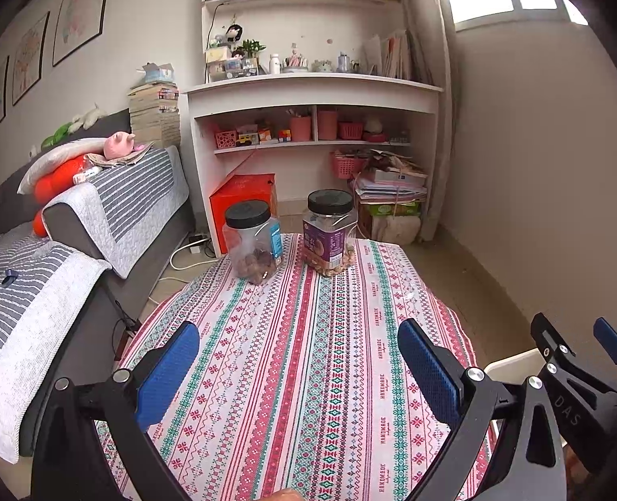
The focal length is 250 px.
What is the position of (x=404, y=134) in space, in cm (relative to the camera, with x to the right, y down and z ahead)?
(48.3, -57.7, 107.2)

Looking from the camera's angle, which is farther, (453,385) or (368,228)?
(368,228)

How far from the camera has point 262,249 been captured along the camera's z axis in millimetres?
487

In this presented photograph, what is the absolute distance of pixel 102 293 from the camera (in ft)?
1.729

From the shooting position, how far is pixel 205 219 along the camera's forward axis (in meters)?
1.311

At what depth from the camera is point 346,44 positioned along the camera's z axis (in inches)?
37.05

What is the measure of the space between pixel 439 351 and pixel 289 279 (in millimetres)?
455

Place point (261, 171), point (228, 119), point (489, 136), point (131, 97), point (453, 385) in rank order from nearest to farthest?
point (453, 385) < point (489, 136) < point (131, 97) < point (228, 119) < point (261, 171)

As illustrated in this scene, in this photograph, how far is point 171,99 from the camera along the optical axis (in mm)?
878

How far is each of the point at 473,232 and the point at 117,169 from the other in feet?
4.419

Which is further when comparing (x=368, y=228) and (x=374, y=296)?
(x=368, y=228)

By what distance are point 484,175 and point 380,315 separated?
0.762 m

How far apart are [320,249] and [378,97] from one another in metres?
0.662

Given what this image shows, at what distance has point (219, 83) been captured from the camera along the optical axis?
0.641 meters

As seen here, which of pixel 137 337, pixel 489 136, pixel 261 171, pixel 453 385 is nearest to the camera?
pixel 453 385

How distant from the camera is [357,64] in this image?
0.936 m

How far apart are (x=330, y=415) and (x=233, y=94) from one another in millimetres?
922

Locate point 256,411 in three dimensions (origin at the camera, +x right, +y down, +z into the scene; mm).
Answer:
(-70, 222, 282)

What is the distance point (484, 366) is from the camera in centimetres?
53.8

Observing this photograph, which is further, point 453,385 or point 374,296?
point 374,296

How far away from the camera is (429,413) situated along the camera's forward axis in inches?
10.26

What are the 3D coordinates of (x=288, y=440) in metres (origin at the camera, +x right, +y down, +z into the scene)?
(-0.023, 0.243, 0.247)

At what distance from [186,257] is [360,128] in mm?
1026
